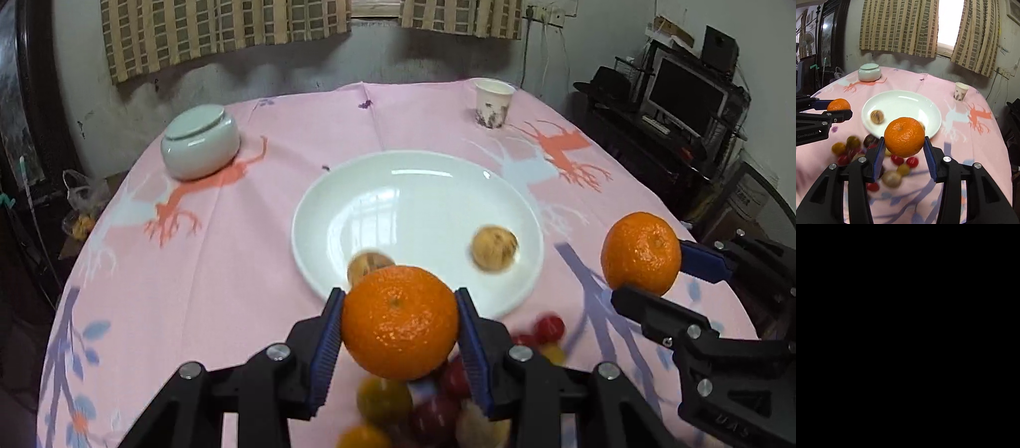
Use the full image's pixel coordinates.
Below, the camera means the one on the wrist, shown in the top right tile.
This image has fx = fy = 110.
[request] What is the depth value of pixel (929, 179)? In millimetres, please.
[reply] about 204 mm
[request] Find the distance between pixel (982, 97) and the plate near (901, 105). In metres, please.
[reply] about 0.544 m
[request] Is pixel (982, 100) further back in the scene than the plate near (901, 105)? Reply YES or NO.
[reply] YES
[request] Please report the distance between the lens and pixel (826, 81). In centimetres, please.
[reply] about 123.1 cm
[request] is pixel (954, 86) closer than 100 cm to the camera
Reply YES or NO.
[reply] YES
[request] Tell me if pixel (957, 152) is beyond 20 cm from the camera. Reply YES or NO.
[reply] YES
